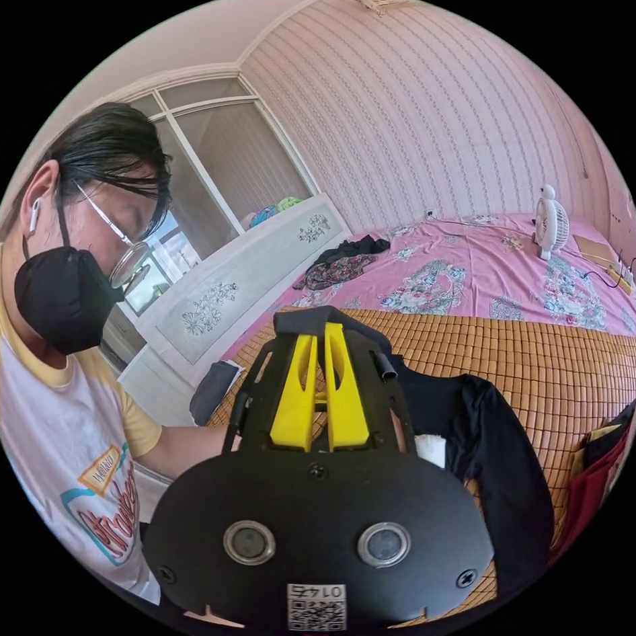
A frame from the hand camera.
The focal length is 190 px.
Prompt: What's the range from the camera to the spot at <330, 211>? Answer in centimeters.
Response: 174.1 cm

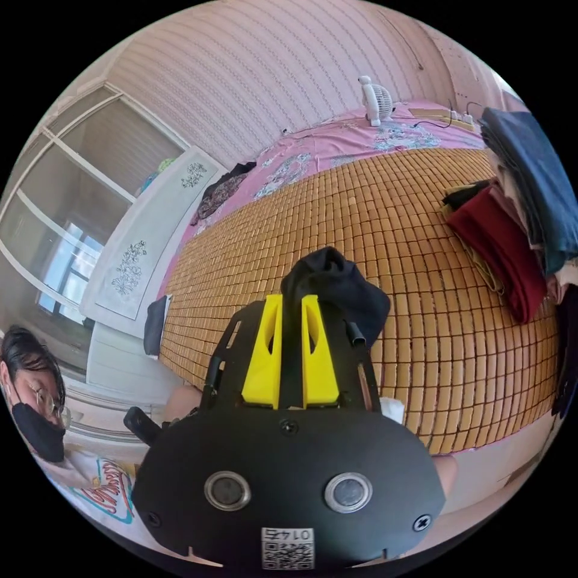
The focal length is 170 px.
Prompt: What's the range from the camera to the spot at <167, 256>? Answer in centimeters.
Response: 118.7 cm

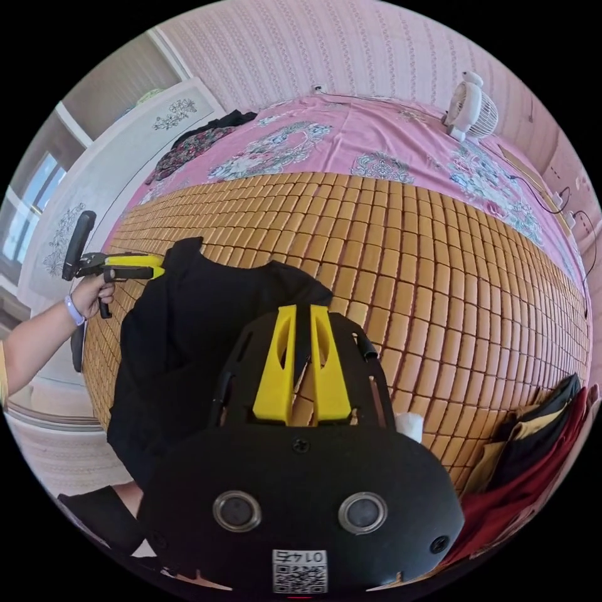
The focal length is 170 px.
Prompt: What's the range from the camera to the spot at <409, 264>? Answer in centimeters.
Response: 21.5 cm

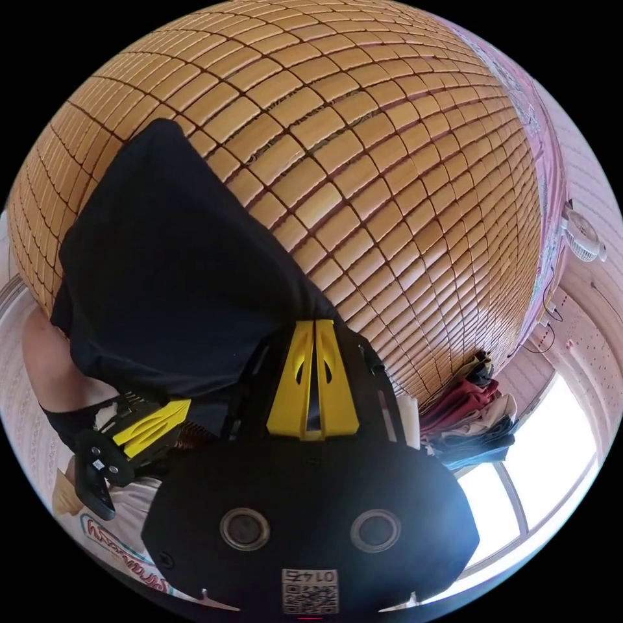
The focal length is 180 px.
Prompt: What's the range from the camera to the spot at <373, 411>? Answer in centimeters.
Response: 6.2 cm

